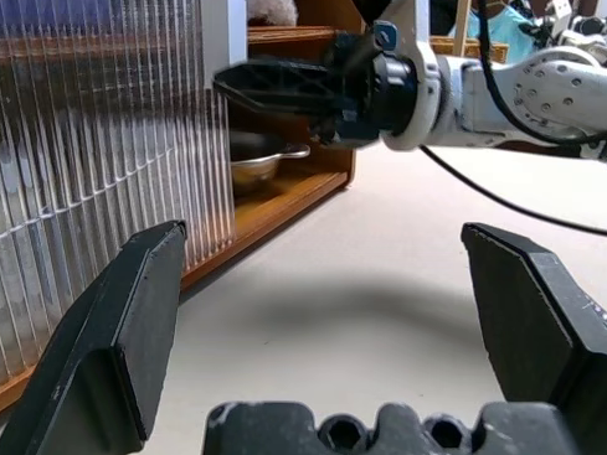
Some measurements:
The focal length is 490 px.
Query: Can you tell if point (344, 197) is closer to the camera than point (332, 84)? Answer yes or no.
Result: No
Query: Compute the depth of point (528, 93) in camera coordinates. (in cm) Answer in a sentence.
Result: Point (528, 93) lies at roughly 29.2 cm from the camera.
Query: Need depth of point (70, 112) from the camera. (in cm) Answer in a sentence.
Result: From the look of it, point (70, 112) is 22.8 cm from the camera.
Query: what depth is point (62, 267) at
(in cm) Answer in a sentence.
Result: In camera coordinates, point (62, 267) has a depth of 24.4 cm.
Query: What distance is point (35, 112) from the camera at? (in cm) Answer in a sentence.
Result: In this image, the depth of point (35, 112) is roughly 21.4 cm.
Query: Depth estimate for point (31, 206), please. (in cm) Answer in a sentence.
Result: Looking through the camera, point (31, 206) is about 22.2 cm away.
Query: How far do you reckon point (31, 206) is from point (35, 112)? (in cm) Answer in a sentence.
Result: The segment joining point (31, 206) and point (35, 112) has a length of 4.3 cm.
